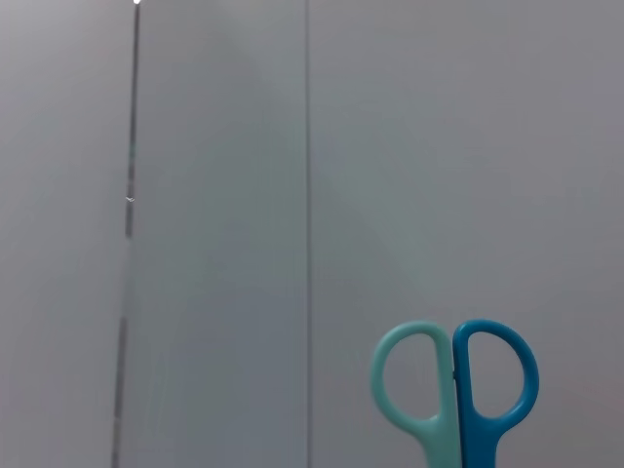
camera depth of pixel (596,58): 16.0 inches
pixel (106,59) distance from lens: 28.0 inches
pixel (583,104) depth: 16.1 inches
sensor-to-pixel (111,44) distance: 27.8 inches
